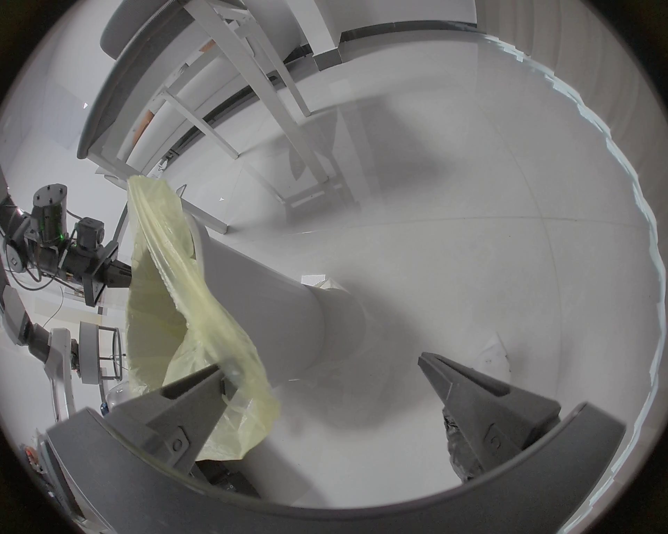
nearest to cam (the spot at [310, 133]|the spot at [466, 188]):
The spot at [466, 188]
depth of the spot at [253, 204]:
474 mm
est. distance the spot at [310, 133] to the spot at [466, 188]:
469 mm
depth of the spot at [316, 105]:
531 mm
sensor-to-spot at [328, 244] distance:
347 mm
proximity winner the spot at [394, 409] vs the spot at [310, 403]:
The spot at [394, 409]
